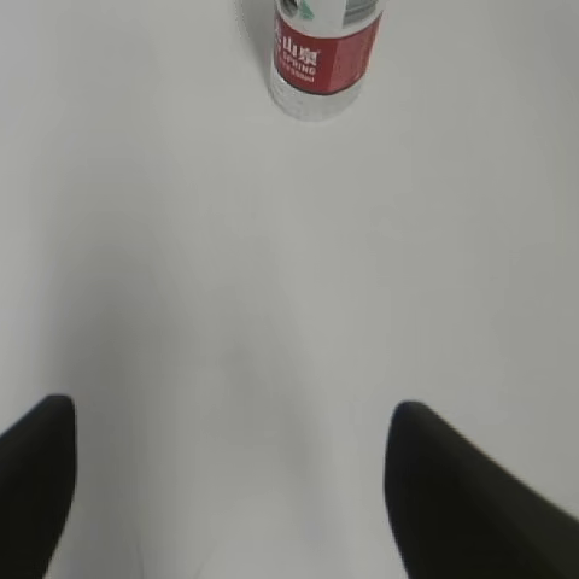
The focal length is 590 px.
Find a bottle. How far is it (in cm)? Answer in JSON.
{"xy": [323, 36], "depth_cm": 32.8}
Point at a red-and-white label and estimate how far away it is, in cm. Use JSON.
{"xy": [317, 65], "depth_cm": 35.1}
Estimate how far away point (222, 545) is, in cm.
31.5
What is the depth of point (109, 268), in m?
0.376
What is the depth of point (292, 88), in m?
0.382
